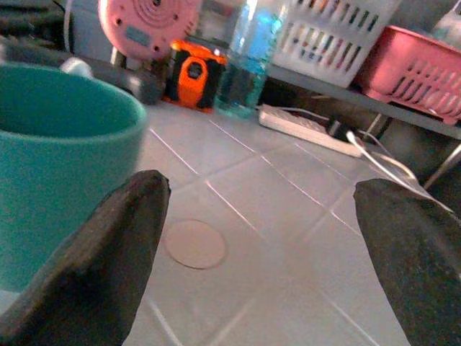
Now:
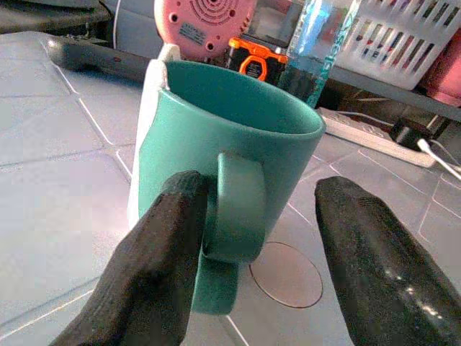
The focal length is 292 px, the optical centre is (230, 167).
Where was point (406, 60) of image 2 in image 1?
[339, 61]
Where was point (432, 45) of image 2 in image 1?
[360, 47]
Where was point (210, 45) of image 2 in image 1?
[156, 47]
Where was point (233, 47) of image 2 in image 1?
[175, 49]
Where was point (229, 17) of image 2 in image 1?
[173, 21]
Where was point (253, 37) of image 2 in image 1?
[200, 39]
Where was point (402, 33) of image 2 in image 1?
[332, 37]
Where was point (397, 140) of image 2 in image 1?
[330, 133]
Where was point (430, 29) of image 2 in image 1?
[356, 33]
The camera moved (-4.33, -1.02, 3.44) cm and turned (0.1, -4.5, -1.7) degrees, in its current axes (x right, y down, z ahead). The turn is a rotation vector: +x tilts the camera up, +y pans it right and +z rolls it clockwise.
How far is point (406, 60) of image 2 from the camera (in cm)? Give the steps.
Same point in image 1: (339, 61)
Lens distortion: small
With the camera's turn undone = (339, 61) rotated by (-0.1, 4.5, 1.7) degrees = (369, 62)
Shift in x = 369 - 406 = -37 px
Pixels from centre = 369 - 230 = 139 px
Depth = (focal length · move right - pixels from centre · move ahead) / shift = (292 · (-4.33) - 139 · 3.44) / (-37) = (-1264.36 - 478.16) / (-37) = -1742.52 / (-37) = 47.1 cm
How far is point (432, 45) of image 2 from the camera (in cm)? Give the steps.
Same point in image 1: (360, 47)
Lens distortion: small
With the camera's turn undone = (360, 47) rotated by (-0.1, 4.5, 1.7) degrees = (392, 47)
Shift in x = 392 - 432 = -40 px
Pixels from centre = 392 - 230 = 162 px
Depth = (focal length · move right - pixels from centre · move ahead) / shift = (292 · (-4.33) - 162 · 3.44) / (-40) = (-1264.36 - 557.28) / (-40) = -1821.64 / (-40) = 45.5 cm
